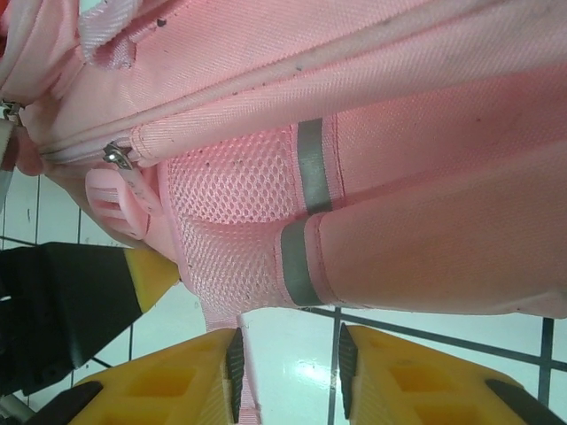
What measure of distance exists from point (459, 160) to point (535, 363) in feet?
0.41

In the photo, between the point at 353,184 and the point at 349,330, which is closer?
the point at 349,330

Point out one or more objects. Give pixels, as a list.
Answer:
- mesh side pocket (235, 212)

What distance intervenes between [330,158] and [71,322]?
133mm

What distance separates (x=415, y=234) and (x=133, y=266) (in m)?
0.14

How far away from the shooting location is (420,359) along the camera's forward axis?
0.07 m

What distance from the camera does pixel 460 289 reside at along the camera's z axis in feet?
0.28

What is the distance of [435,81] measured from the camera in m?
0.08

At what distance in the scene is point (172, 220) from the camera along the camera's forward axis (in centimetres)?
15.3

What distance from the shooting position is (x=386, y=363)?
0.226 ft

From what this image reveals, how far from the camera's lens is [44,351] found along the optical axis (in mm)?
149

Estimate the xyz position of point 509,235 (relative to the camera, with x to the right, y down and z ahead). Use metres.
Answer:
(0.051, 0.004, 0.078)

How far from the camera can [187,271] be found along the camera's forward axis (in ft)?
0.48

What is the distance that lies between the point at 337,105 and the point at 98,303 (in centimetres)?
14.0

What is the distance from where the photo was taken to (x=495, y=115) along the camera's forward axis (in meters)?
0.09

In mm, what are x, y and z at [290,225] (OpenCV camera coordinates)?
(2, 3, 116)

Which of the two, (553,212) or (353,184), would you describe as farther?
(353,184)

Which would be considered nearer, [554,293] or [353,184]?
[554,293]
